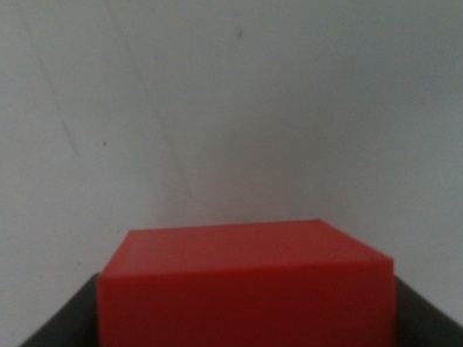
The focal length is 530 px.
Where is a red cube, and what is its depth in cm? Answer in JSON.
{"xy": [252, 303], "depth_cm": 9.6}
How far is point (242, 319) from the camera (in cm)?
9.5
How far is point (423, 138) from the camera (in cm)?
17.0
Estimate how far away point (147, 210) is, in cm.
16.1
